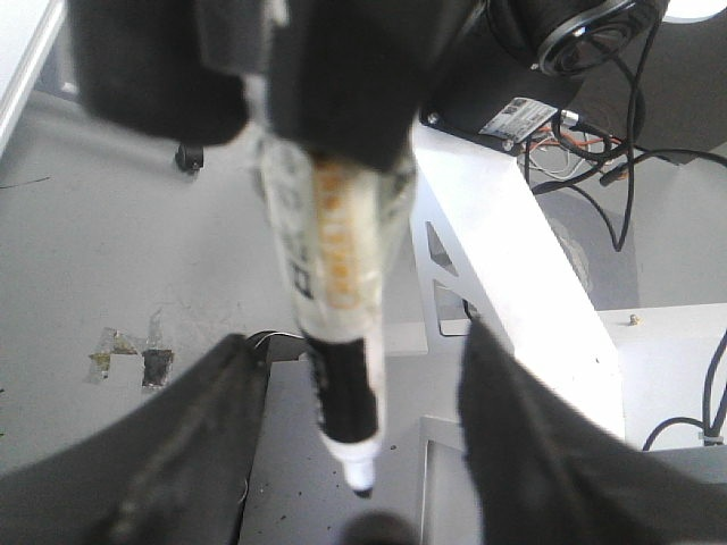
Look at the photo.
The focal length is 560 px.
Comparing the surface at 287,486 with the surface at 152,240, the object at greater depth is the surface at 152,240.
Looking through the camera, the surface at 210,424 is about 9 centimeters away.
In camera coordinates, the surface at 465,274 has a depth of 50 centimeters.
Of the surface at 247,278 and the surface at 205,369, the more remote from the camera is the surface at 247,278.
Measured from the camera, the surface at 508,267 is 50 centimeters away.
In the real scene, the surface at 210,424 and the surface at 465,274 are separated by 42 centimeters, point to point.
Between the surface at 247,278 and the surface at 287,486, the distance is 50 centimeters.
